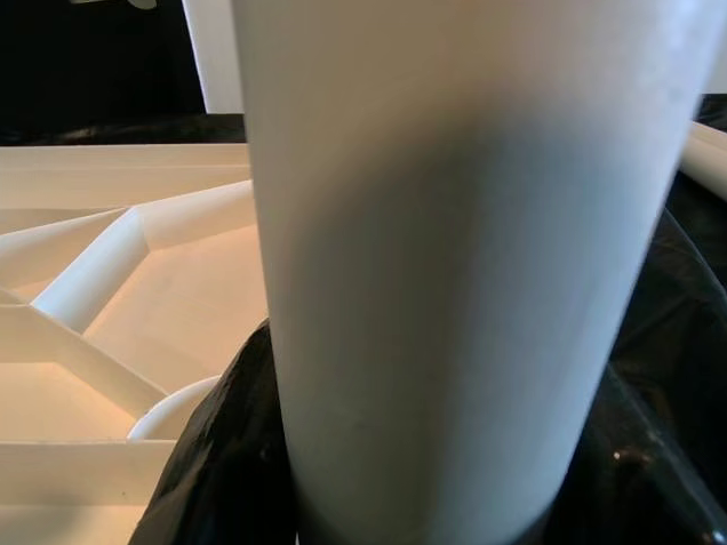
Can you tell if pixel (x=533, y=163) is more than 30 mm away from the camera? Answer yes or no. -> yes
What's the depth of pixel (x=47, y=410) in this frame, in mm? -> Somewhere near 188 mm.
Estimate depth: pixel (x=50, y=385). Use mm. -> Roughly 203 mm from the viewpoint.
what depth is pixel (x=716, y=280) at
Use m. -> 0.258 m or so.
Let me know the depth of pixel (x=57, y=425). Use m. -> The depth is 0.181 m.
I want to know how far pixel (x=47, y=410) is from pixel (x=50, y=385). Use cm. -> Around 1.8 cm, point to point.
